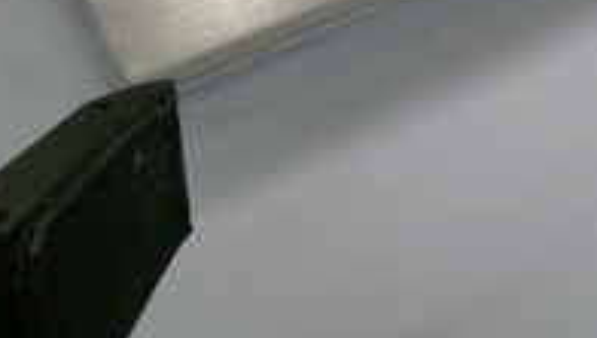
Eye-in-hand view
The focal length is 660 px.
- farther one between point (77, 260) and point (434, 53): Point (434, 53)
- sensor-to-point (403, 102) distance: 23 cm
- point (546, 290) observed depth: 19 cm
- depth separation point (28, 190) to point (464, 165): 14 cm
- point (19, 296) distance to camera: 7 cm
